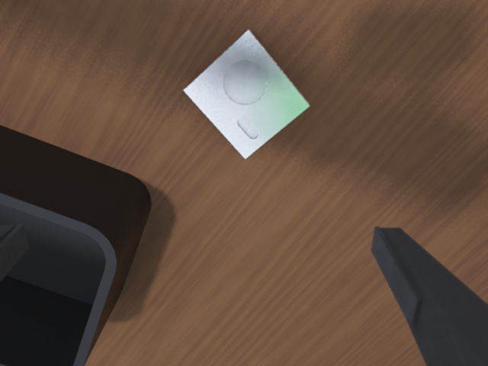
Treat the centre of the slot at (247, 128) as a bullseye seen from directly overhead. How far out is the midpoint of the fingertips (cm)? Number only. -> 2.2
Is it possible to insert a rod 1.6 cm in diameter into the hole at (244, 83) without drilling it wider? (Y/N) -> Y
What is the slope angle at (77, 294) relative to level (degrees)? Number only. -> 1
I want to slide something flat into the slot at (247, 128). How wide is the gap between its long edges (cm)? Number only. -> 0.8
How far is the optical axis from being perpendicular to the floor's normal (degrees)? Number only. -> 69
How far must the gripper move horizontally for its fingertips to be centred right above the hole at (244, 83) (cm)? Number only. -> 1.2
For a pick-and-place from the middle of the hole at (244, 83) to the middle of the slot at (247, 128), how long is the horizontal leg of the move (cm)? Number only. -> 3.2
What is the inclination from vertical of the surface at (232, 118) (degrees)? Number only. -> 90
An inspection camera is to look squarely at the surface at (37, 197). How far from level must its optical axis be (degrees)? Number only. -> 0
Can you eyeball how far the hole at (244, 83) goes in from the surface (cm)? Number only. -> 0.4
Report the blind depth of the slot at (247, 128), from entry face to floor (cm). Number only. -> 0.4
